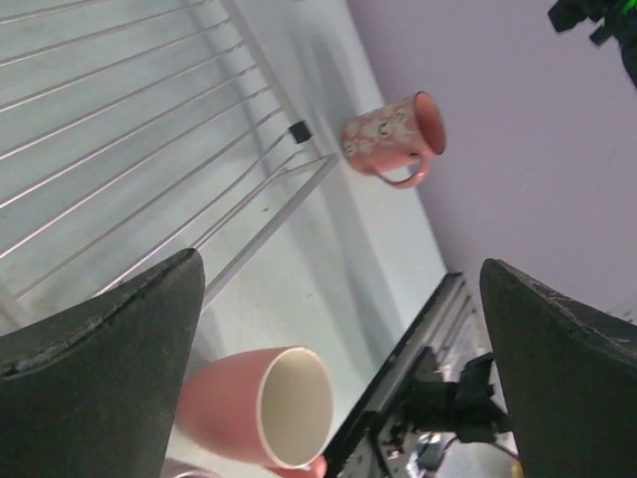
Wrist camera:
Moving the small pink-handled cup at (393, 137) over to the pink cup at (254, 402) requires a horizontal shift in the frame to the left.
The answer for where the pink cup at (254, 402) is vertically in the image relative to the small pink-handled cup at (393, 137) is down.
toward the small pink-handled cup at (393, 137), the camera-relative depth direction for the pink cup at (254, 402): farther
